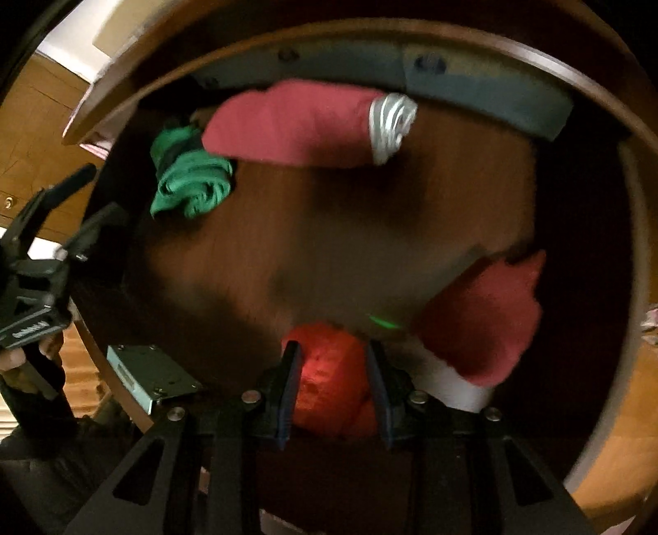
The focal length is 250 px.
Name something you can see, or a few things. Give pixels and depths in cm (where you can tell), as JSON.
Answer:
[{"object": "green roll", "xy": [188, 185], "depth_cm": 17.0}, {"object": "orange-red roll", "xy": [332, 378]}]

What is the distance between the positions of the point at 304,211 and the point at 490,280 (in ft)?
0.410

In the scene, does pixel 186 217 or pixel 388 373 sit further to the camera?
pixel 186 217

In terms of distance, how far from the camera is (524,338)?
98mm

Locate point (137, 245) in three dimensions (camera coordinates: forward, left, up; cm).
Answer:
(21.8, 21.8, 4.0)

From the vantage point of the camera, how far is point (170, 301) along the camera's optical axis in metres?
0.188

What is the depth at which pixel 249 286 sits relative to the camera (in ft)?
0.558

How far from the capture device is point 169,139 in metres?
0.177

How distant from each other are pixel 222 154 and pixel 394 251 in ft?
0.513

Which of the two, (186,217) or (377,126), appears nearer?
(377,126)

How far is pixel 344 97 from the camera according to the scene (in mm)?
133

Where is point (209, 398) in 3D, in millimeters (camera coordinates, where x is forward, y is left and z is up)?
(115, 67, -63)

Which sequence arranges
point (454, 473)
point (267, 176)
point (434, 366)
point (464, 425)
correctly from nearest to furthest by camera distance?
1. point (454, 473)
2. point (464, 425)
3. point (434, 366)
4. point (267, 176)

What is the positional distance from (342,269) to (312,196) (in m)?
0.058

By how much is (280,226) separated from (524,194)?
175 mm

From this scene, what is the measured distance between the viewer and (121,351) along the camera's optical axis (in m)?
0.096

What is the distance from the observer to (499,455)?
4.8 cm

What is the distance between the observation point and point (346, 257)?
15.6cm
